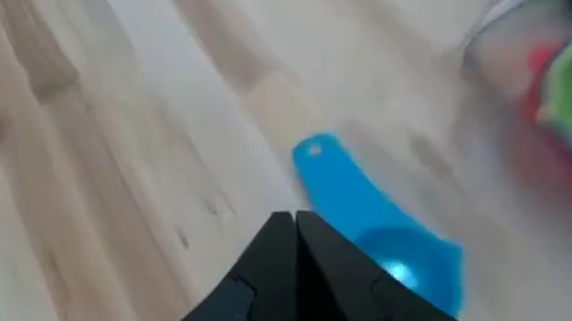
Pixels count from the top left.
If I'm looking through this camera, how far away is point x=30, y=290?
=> 309 mm
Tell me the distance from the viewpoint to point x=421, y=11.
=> 361 mm
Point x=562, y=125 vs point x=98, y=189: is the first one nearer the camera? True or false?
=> true
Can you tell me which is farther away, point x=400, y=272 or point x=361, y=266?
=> point x=400, y=272
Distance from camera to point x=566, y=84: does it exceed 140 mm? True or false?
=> true
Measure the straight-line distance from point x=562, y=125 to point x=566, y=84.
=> 26 mm
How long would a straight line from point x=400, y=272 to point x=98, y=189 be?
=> 206 mm
